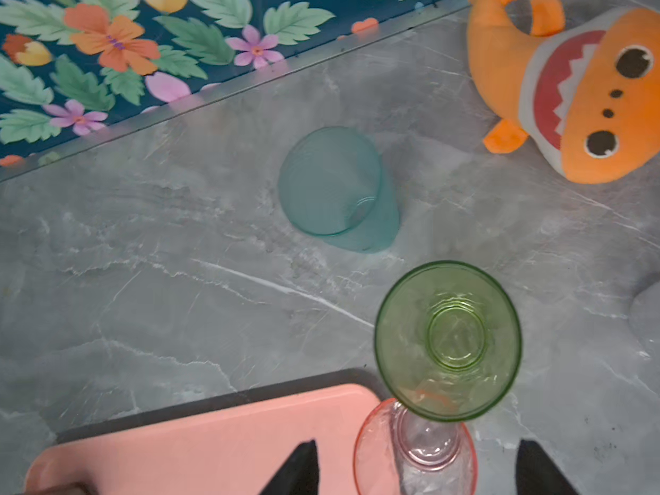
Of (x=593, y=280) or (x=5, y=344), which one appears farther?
(x=5, y=344)

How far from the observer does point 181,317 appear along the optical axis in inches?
16.76

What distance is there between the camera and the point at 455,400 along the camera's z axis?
0.605ft

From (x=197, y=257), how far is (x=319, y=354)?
0.579ft

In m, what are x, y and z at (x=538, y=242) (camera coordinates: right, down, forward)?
(0.196, -0.005, 0.304)

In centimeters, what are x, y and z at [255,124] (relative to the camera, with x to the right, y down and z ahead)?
(-8.1, -13.3, 44.9)

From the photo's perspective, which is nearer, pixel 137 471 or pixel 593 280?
pixel 593 280

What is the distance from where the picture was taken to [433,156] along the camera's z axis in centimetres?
36.1

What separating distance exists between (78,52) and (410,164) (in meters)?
0.365

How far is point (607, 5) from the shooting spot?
326 millimetres

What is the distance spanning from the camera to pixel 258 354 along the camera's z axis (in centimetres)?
38.4

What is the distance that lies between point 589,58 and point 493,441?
0.982 feet

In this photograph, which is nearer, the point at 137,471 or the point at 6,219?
the point at 137,471

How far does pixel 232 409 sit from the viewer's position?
37.4 cm

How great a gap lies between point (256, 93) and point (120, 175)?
192 millimetres

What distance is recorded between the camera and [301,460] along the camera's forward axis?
3.68 inches

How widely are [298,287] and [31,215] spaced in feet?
1.211

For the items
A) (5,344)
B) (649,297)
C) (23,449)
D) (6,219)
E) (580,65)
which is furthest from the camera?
(6,219)

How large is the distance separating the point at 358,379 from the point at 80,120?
462mm

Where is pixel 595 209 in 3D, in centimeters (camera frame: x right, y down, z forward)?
(24.7, -3.4, 29.1)

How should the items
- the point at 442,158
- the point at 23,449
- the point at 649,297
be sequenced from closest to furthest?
the point at 649,297 → the point at 442,158 → the point at 23,449

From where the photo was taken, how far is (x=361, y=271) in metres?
0.363

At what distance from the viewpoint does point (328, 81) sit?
42.7 cm
